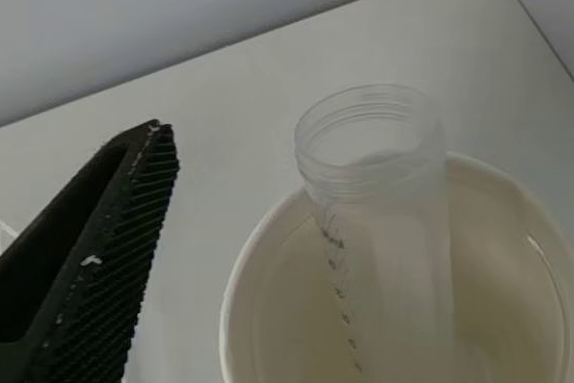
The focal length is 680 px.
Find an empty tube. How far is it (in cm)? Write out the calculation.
Location: (380, 238)
Opposite edges: (333, 288), (450, 259)
Size in the image = sqrt((450 - 333)**2 + (288 - 259)**2) = 121 px
Actual size ~ 2.7 cm
Depth = focal length * actual size / size in the image = 680 * 2.7 / 121 = 15.2 cm
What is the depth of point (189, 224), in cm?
26.1
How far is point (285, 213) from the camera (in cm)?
15.7
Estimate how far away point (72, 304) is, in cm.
8.5
